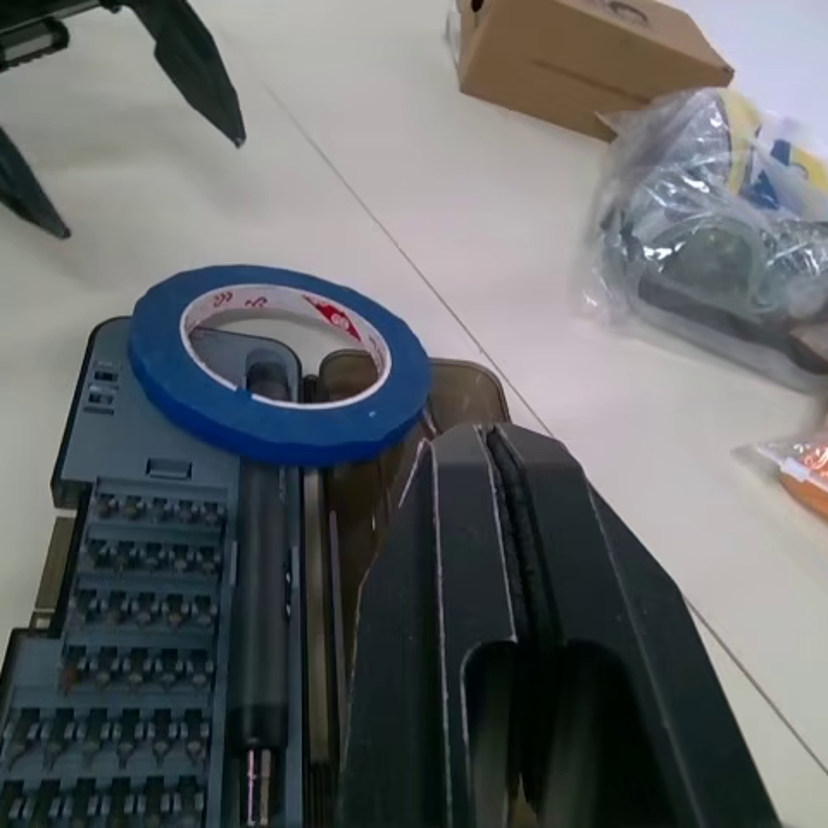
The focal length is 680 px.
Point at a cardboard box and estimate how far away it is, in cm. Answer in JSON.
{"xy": [561, 61], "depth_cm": 54.0}
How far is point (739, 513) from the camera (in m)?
0.35
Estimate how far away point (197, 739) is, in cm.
17.9
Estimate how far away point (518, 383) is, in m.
0.36
